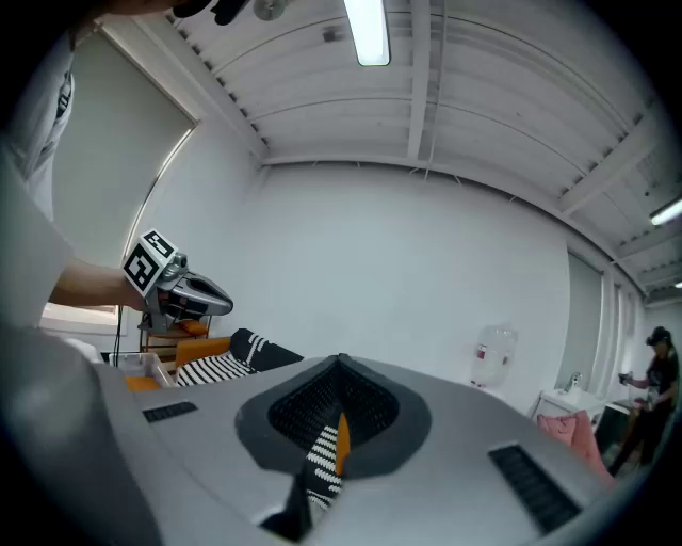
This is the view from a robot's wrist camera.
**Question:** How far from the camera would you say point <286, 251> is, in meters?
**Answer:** 1.597 meters

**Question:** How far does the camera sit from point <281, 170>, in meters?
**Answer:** 1.935 meters

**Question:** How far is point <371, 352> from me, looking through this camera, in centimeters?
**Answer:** 121.5 centimeters

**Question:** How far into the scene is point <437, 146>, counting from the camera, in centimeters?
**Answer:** 120.8 centimeters

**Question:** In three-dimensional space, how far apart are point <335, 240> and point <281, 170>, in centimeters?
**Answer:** 142.7 centimeters

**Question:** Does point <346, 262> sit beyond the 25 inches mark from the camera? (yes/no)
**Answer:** Yes

